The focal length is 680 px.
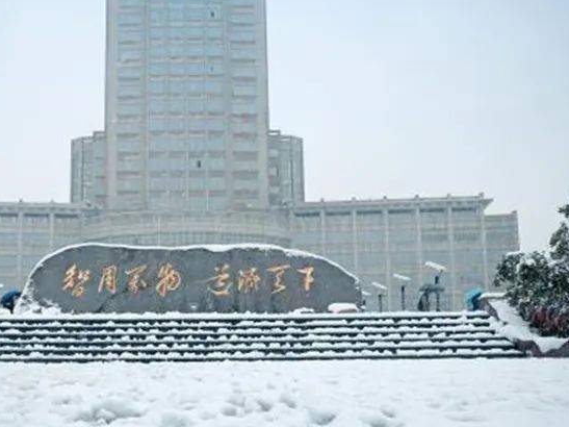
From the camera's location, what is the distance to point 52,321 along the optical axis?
1534 centimetres

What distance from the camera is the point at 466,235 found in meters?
76.0

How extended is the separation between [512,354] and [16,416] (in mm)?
12356

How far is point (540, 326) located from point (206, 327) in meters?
7.31

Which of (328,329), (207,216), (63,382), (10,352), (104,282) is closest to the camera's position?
(63,382)

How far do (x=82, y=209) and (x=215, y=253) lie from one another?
57576 mm

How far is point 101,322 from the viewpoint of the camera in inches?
607

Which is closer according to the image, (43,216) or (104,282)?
(104,282)

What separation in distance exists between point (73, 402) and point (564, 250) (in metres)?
16.1

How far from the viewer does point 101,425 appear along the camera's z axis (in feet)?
12.9

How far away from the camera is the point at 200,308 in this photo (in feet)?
66.0

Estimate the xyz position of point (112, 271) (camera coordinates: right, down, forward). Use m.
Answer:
(-5.19, 1.76, 19.99)

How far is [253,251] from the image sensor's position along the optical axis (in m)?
21.0

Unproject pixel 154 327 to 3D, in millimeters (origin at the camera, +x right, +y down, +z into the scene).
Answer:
(-3003, 2639, 15360)

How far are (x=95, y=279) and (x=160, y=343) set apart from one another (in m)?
6.42

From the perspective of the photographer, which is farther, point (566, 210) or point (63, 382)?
point (566, 210)

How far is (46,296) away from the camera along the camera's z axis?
19.4 metres

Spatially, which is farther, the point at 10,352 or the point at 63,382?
the point at 10,352

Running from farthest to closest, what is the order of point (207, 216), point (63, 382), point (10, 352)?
1. point (207, 216)
2. point (10, 352)
3. point (63, 382)

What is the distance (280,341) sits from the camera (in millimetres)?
14673

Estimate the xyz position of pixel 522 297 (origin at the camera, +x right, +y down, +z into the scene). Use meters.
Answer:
(5.59, 2.00, 16.98)

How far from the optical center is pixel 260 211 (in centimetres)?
7287

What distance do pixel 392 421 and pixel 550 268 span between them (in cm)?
1394
